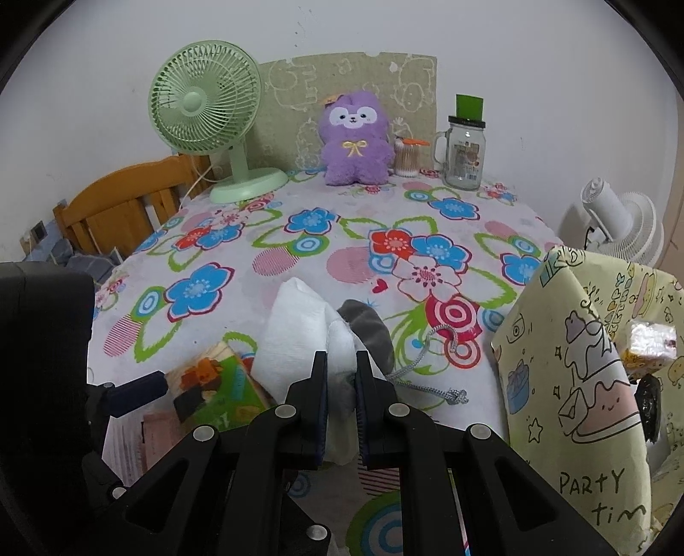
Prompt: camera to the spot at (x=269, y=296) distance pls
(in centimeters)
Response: roughly 24.5 centimeters

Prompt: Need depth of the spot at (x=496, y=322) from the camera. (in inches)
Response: roughly 7.9 inches

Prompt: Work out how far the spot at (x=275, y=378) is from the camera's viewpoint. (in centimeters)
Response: roughly 13.7 centimeters

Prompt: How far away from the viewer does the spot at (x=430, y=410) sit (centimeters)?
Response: roughly 15.1 centimeters

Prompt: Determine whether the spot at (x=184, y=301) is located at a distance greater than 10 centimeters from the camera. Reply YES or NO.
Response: YES

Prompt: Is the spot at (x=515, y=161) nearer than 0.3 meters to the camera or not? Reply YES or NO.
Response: NO

